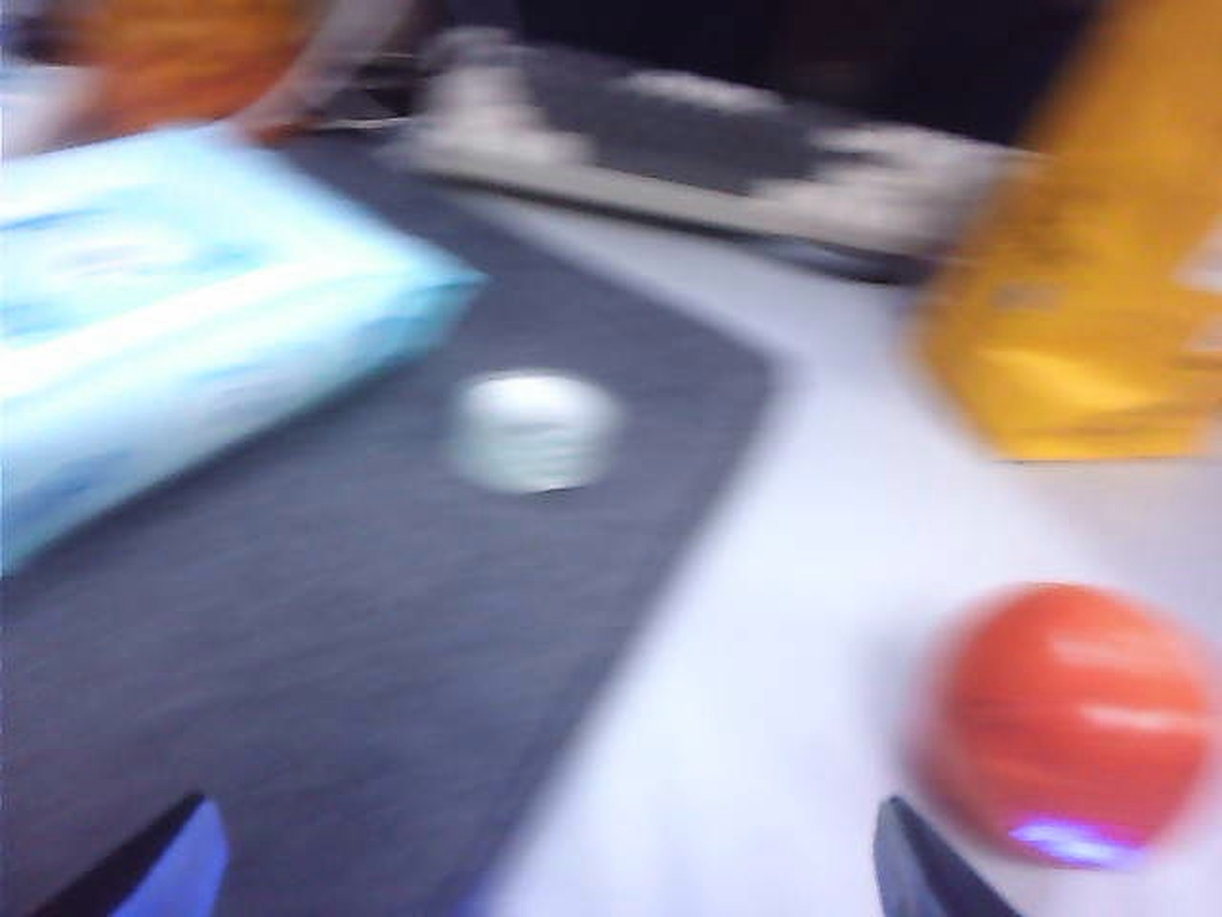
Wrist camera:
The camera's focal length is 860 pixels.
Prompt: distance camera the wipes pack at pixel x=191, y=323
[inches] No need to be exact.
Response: 9 in

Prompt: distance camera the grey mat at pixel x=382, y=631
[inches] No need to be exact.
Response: 9 in

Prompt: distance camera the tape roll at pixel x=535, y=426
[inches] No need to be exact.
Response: 11 in

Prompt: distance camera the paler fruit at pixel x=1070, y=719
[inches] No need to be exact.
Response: 8 in

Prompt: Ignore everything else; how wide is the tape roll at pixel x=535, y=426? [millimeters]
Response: 62 mm

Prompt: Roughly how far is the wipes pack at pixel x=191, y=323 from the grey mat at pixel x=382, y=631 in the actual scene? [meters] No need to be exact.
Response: 0.10 m

